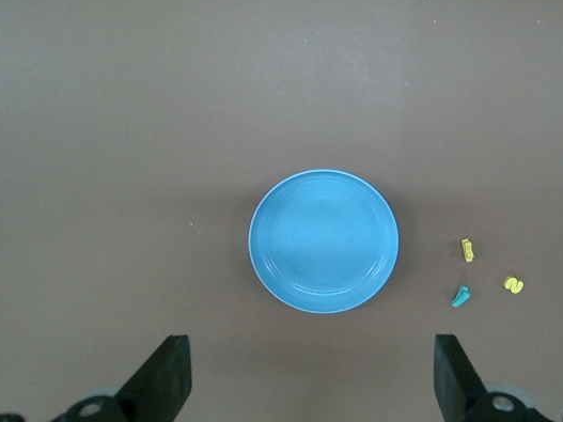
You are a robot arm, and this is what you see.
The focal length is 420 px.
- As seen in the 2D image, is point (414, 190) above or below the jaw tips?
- above
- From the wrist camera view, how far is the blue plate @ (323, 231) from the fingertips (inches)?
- 15.9 inches
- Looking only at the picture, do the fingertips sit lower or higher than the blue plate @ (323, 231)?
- lower
